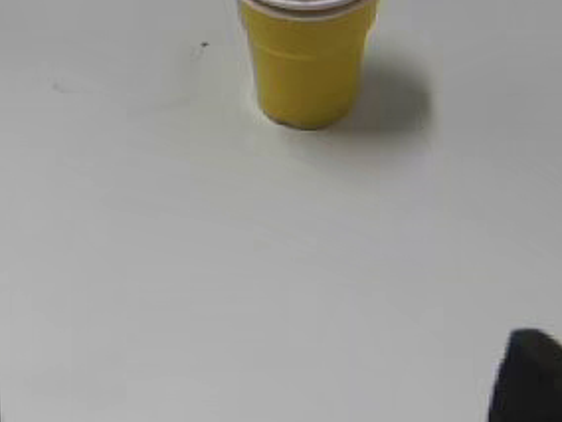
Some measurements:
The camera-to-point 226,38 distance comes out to 48.1 cm.
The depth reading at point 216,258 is 40.3 cm.
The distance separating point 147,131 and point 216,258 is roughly 7.9 cm.
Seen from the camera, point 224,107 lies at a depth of 45.3 cm.
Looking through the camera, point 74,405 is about 36.5 cm away.
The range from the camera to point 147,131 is 44.6 cm.
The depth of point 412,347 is 37.8 cm.
